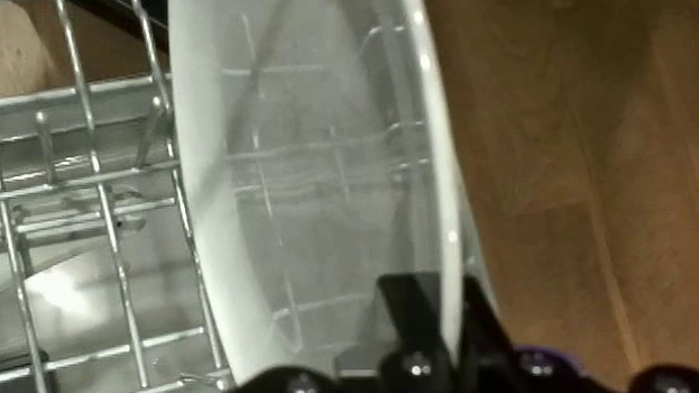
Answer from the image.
what depth is the surface at <19, 57> at
(in millimeters) A rough figure will do.
Approx. 942 mm.

Would you say the surface at <411, 358> lies more than 300 mm from where the camera is? Return a boolean.
False

What distance separates the surface at <695, 309> from the surface at <677, 197>? (in millimeters) A rough figure will do.
Approx. 151 mm.

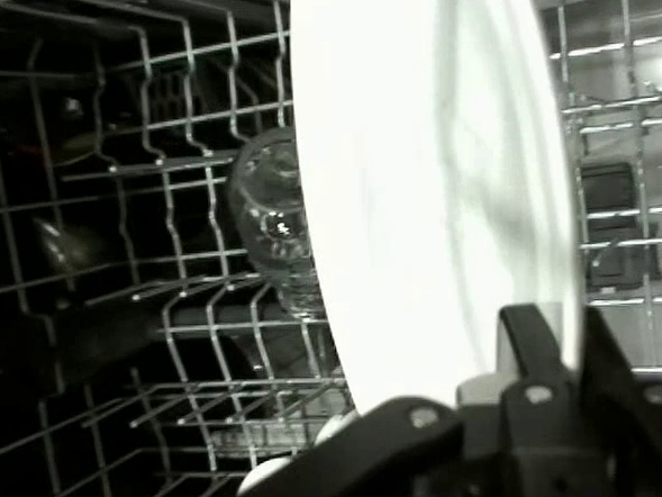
what depth is the surface at <406, 168> at
(in millimeters) A rough figure will do.
Approx. 239 mm.

Would you say the surface at <128, 307> lies more than 420 mm from where the camera is? Return a boolean.
True

What distance separates the surface at <268, 316> from the surface at <387, 56>? (in millimeters) A rough figure will do.
Approx. 434 mm.

